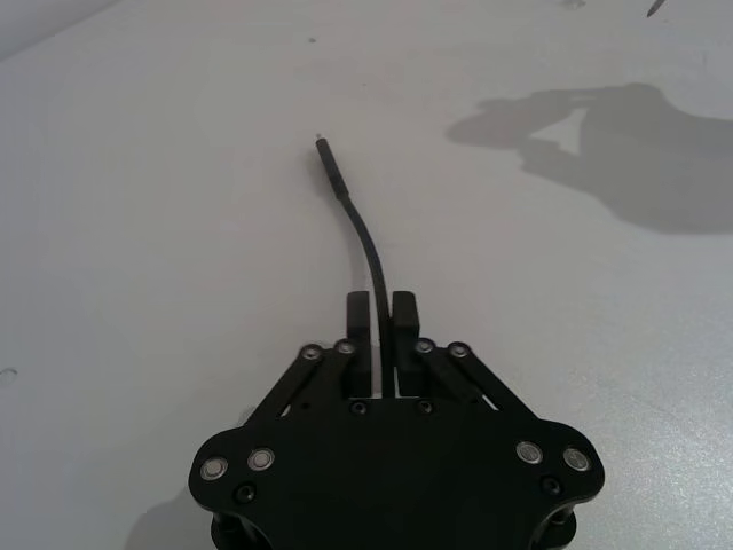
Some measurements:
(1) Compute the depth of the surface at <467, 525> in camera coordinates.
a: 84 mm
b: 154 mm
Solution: a
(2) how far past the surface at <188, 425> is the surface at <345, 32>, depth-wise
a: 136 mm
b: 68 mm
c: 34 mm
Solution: a
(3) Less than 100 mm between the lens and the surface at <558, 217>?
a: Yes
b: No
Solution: b
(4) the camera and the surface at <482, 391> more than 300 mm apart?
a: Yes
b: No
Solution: b
